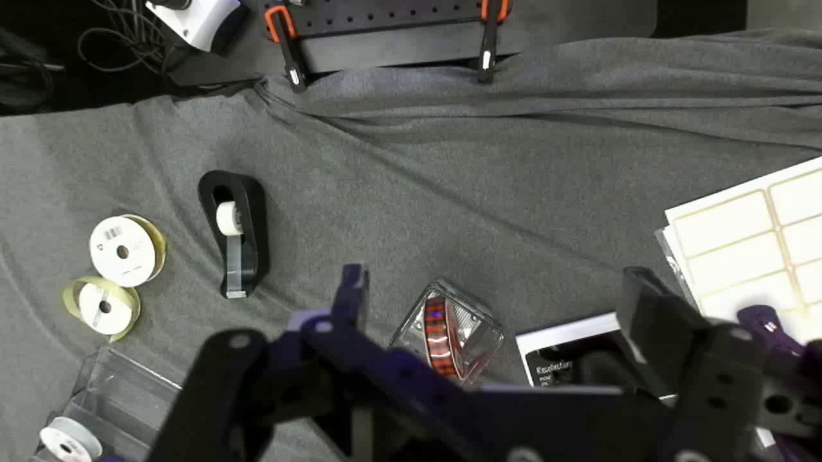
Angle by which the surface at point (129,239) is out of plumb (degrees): 89
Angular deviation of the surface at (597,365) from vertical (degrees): 2
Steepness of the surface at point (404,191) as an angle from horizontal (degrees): 0
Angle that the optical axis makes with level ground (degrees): 77
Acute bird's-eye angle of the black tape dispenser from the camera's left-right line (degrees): 81
